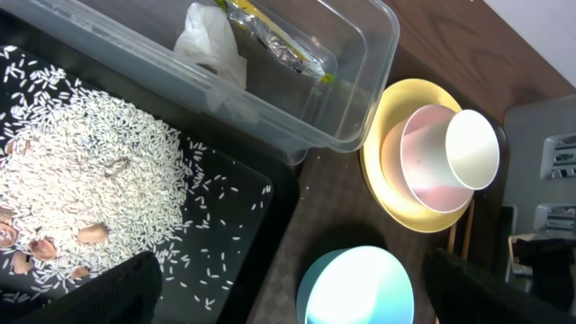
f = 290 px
The white cup seen at (451, 151) is roughly seven centimetres across.
The real-world length of the white cup seen at (451, 151) comes to approximately ten centimetres.
The z-distance from the camera to the black tray seen at (258, 171) is twenty-nine centimetres.
From the lens, the white cup seen at (451, 151) is about twenty-nine centimetres away.
